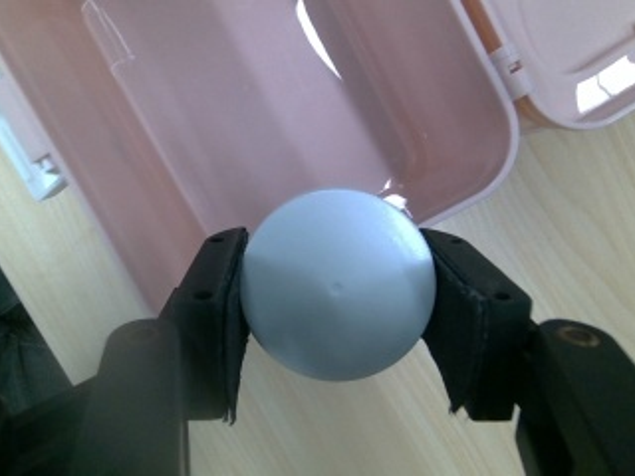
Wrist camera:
How far into the scene is point 546,231, counting from the camera (metres)? Digits only.

0.299

depth from camera for the round blue ball at 336,284
(Unit: metres) Digits only.

0.079

the depth at point 437,284 (metres)? Digits only.

0.087

Note to self: check how much farther point 437,118 is from the camera than point 221,332. (Unit: metres) Digits only.

0.185

checking depth order, point 114,98 or point 584,248 nearer the camera?

point 114,98

what is distance of point 179,209 to the camera
(Unit: metres) Digits only.

0.281

What's the straight distance from point 114,98 over to the round blue ball at 336,284 (metres)? Digits only.

0.245

I need the actual distance from point 437,284 to point 584,248, not the on-screen one. (Unit: metres) Digits only.

0.266

